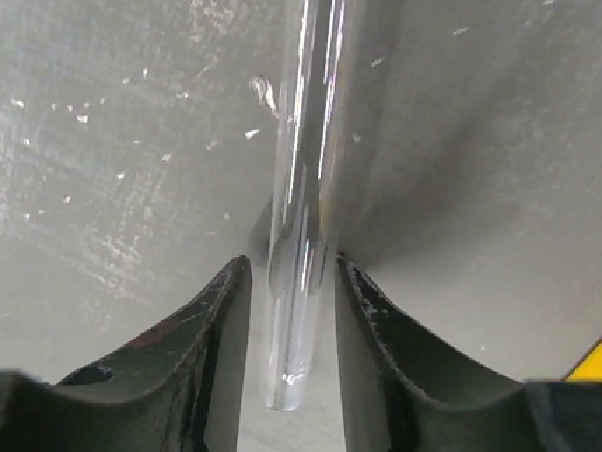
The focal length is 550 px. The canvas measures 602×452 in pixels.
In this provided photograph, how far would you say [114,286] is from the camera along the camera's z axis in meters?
0.175

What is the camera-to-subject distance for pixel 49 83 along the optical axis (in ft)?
0.432

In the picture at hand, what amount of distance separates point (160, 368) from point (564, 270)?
0.108m

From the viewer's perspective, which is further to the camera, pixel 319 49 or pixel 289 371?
pixel 289 371

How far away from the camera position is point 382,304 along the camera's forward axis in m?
0.108

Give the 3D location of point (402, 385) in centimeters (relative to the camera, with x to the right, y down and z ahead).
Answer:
(1.3, 2.0, 7.0)

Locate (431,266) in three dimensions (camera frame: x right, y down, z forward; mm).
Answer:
(35, 11, 147)

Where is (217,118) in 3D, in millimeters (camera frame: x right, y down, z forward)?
(-20, -26, 130)

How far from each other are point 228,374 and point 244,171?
5.6 cm

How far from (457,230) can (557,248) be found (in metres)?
0.025

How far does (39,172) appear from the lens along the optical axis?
151 millimetres

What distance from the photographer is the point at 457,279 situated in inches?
5.84

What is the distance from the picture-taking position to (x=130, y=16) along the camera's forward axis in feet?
0.384

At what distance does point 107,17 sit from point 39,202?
64 mm

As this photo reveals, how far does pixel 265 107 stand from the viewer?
4.94 inches

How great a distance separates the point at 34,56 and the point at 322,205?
78 mm

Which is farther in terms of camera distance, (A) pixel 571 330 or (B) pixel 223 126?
(A) pixel 571 330

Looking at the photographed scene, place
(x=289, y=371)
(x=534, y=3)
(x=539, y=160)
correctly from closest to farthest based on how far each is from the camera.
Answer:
(x=534, y=3) → (x=539, y=160) → (x=289, y=371)

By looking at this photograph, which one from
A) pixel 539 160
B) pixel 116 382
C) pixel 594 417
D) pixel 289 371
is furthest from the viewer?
pixel 289 371

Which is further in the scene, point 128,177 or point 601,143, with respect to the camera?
point 128,177

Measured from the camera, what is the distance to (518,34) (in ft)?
0.346

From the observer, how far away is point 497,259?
14.2 centimetres

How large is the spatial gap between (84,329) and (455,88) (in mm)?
148
